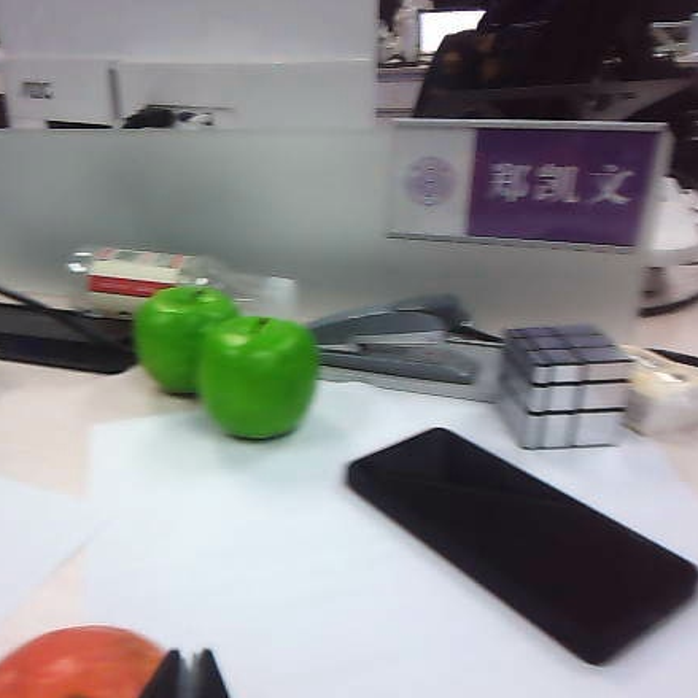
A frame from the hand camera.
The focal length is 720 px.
1. So how long's the black phone (mm)?
167 mm.
2. Which one's further back, the black phone or the stapler?
The stapler.
3. Depth to the mirrored cube, please. [mm]
425 mm.
